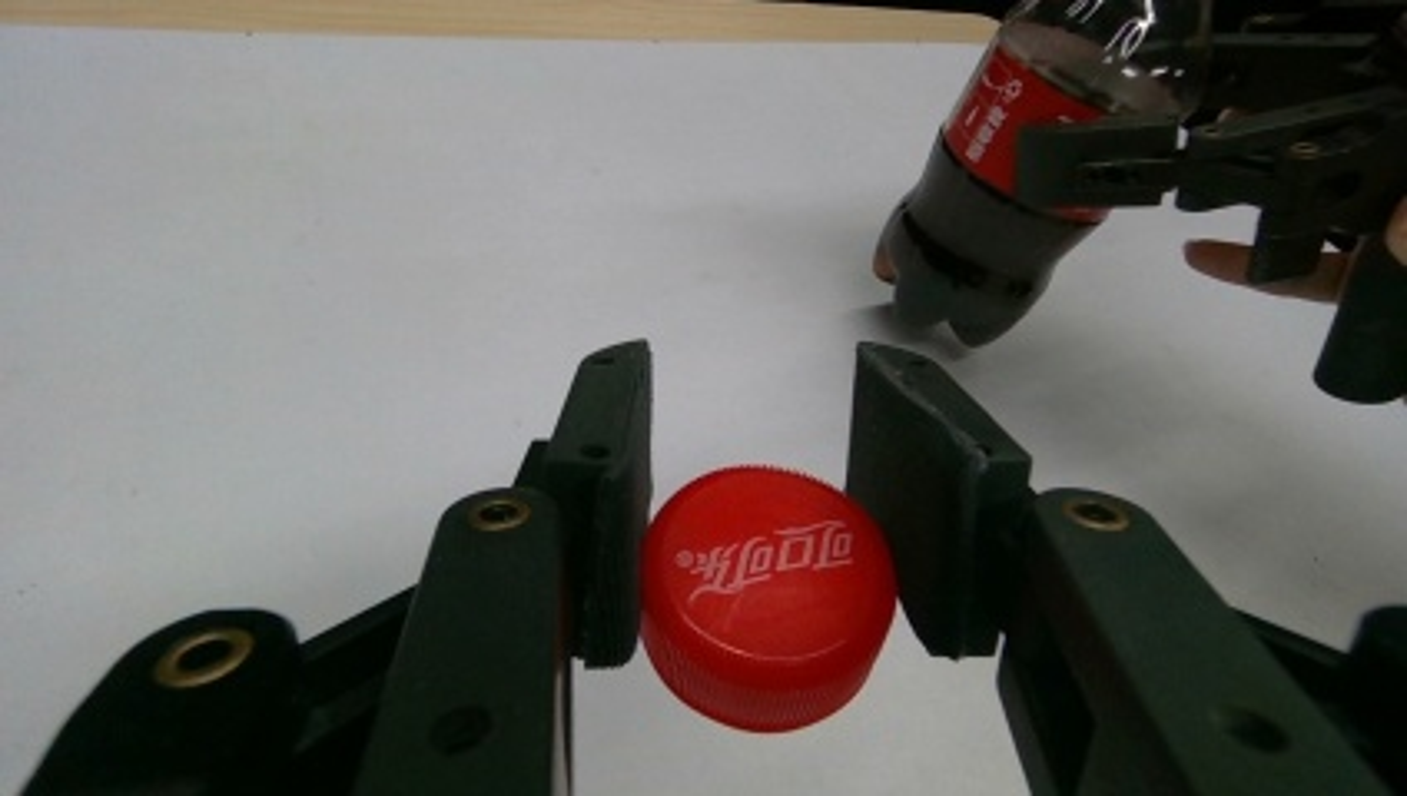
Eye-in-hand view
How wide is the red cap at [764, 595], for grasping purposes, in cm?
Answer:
About 3.0 centimeters
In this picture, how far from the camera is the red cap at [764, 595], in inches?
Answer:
About 3.3 inches
